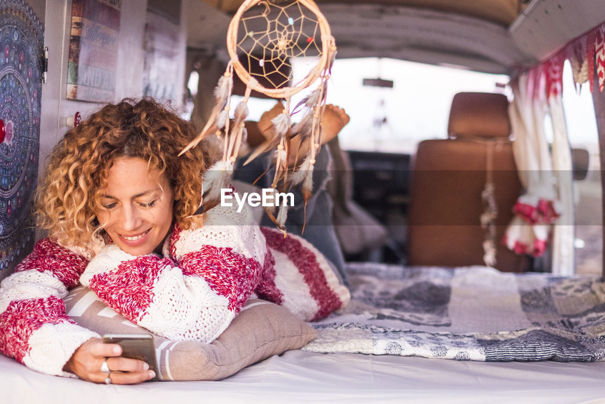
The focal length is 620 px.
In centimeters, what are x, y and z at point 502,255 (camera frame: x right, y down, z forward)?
(128, 34, 395)

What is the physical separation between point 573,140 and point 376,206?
7.97ft

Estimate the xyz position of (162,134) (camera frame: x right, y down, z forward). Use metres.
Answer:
(-0.45, -0.22, 2.02)

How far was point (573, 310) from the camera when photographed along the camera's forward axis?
2.78 metres

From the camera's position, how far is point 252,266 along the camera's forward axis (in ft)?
6.59

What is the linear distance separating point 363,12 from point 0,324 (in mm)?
2948

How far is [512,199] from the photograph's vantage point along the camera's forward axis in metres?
3.90

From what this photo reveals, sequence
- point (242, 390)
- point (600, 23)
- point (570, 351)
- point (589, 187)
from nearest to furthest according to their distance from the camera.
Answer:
point (242, 390) → point (570, 351) → point (600, 23) → point (589, 187)

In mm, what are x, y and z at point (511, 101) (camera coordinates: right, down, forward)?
(1346, -648, 3973)

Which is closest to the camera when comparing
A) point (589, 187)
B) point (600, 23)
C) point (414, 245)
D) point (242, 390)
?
point (242, 390)

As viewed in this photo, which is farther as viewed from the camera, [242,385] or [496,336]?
[496,336]

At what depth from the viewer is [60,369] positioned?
5.50 feet

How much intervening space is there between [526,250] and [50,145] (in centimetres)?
286

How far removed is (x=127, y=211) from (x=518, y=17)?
2.58 m

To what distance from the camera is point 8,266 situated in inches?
79.8

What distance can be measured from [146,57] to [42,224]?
132 cm

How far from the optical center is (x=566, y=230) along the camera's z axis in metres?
3.84

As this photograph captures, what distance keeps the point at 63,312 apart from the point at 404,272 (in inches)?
87.2

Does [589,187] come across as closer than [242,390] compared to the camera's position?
No

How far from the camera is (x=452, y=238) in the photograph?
158 inches

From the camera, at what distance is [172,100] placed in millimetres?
2238

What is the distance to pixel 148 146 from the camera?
1960mm

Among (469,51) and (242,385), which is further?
(469,51)
